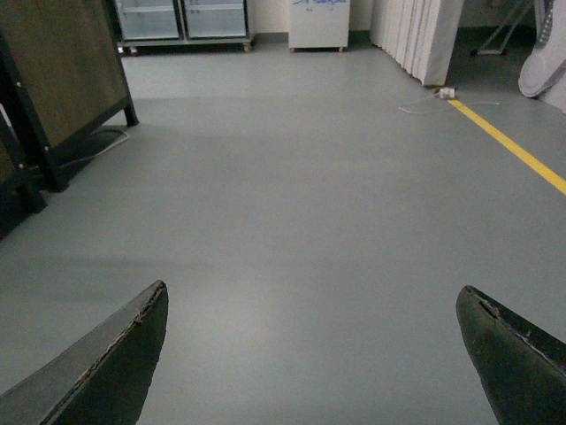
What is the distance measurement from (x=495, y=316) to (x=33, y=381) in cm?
9.9

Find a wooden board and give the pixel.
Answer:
[62,62]

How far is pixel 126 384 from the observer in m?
0.077

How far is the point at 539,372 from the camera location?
0.233ft

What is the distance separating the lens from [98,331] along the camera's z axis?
0.076 meters

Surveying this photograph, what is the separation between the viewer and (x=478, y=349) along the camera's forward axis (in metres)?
0.089

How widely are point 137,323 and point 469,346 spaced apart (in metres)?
0.085

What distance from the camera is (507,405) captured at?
0.081 meters

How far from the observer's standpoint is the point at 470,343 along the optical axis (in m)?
0.093

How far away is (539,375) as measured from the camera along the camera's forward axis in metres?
0.071

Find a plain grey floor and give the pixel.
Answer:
(292, 204)

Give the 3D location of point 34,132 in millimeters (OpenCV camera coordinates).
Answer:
(-790, -268, 1105)

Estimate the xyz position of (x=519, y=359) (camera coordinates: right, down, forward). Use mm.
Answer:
(52, 31, 76)

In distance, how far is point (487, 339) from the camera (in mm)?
86
